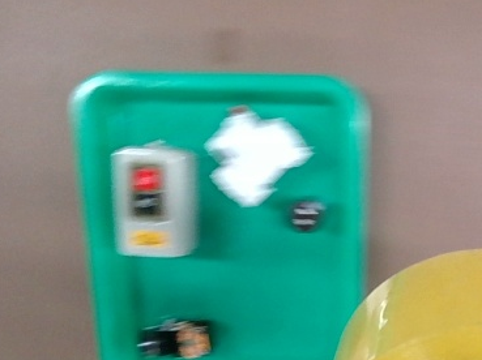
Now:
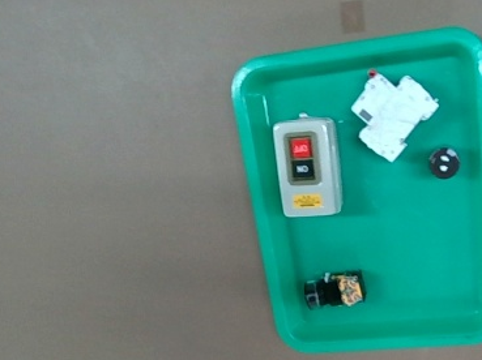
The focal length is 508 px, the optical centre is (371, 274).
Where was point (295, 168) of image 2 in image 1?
[139, 202]
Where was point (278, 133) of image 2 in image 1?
[119, 161]
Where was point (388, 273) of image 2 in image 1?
[240, 325]
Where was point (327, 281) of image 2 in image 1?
[167, 329]
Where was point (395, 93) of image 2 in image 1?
[264, 134]
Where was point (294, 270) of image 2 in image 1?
[131, 312]
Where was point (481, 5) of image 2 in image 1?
[361, 60]
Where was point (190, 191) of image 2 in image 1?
[12, 208]
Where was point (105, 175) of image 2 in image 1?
out of view
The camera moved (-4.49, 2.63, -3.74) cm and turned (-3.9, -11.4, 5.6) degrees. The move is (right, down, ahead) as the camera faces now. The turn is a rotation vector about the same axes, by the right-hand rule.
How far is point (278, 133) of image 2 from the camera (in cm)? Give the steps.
Match in image 1: (119, 161)
Lens distortion: small
With the camera's turn undone = (119, 161) rotated by (3.9, 11.4, -5.6) degrees = (222, 153)
Parallax in x = 222 - 278 = -56 px
Pixels from centre = 222 - 371 = -149 px
Depth = (focal length × move right - pixels from centre × move ahead) / parallax = (508 × (-4.49) - (-149) × (-3.74)) / (-56) = (-2280.92 - 557.26) / (-56) = -2838.18 / (-56) = 50.7 cm
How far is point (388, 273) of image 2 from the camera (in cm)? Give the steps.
Match in image 1: (240, 325)
Lens distortion: small
With the camera's turn undone = (240, 325) rotated by (3.9, 11.4, -5.6) degrees = (348, 296)
Parallax in x = 348 - 388 = -40 px
Pixels from centre = 348 - 371 = -23 px
Depth = (focal length × move right - pixels from centre × move ahead) / parallax = (508 × (-4.49) - (-23) × (-3.74)) / (-40) = (-2280.92 - 86.02) / (-40) = -2366.94 / (-40) = 59.2 cm
